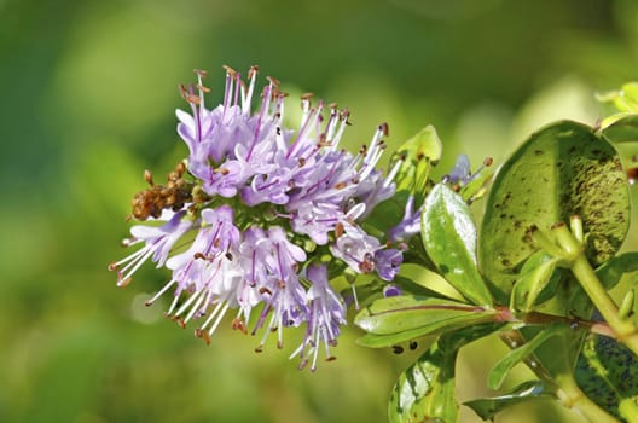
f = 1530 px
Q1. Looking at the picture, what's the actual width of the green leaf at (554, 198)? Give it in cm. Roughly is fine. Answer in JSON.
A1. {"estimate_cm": 2}

